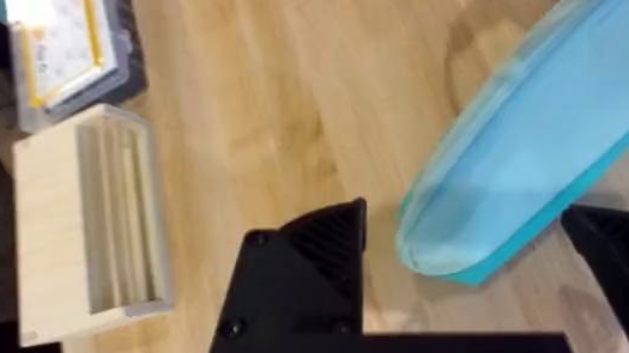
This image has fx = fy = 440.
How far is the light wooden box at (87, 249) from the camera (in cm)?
38.4
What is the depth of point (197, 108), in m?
0.41
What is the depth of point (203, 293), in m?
0.37
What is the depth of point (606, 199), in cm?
28.4
